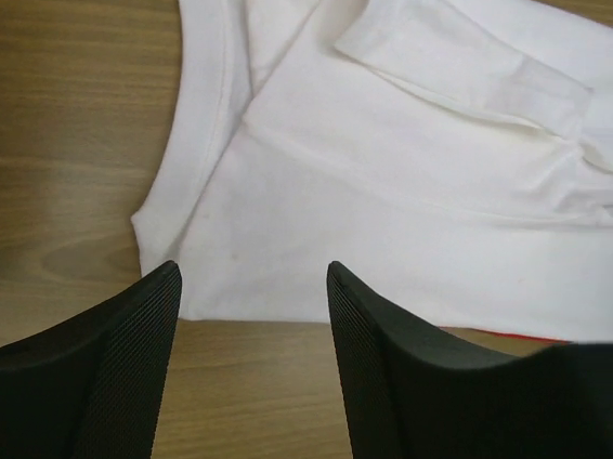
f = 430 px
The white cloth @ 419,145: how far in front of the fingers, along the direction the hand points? Roughly 6 inches ahead of the tips.
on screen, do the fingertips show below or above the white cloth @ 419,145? In the picture, the fingertips are below the white cloth @ 419,145.
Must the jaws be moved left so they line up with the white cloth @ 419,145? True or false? false
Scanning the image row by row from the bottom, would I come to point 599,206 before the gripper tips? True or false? False.
